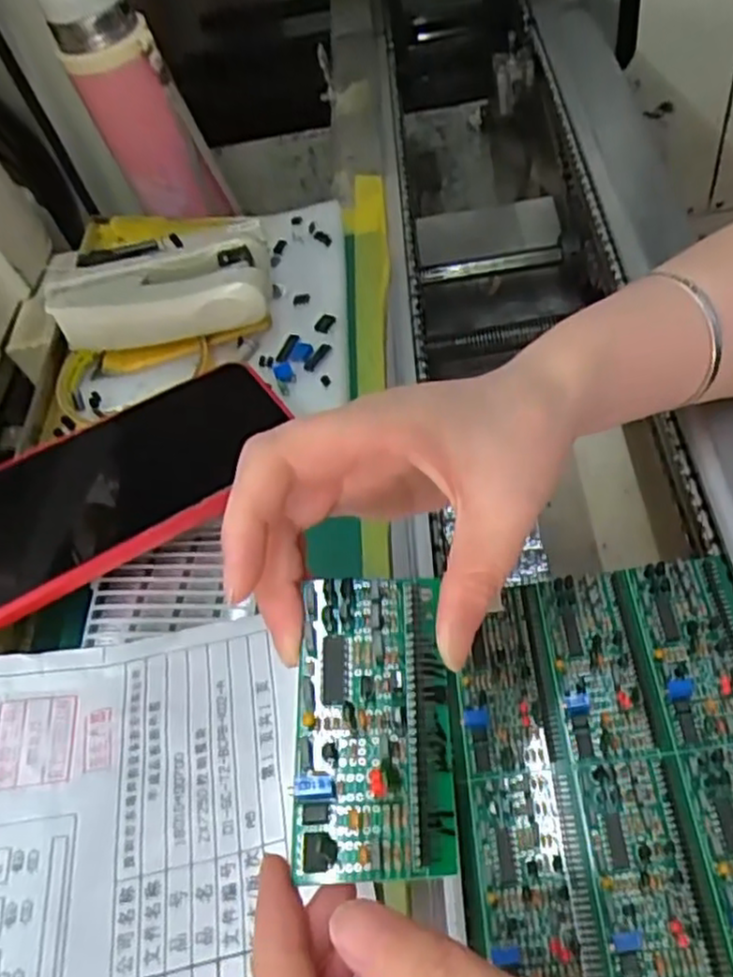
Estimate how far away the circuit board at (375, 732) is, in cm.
19.3
